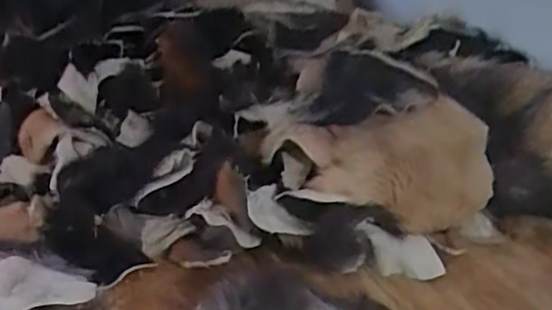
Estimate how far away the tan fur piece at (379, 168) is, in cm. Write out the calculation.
Edges: (264, 162), (480, 118)
Real span ≈ 21.1 cm
Span in the image = √((480 - 264)² + (162 - 118)²) = 220 px
Focal length ≈ 590 px
Depth = focal length · real span / span in the image = 590 · 21.1 / 220 = 56.6 cm
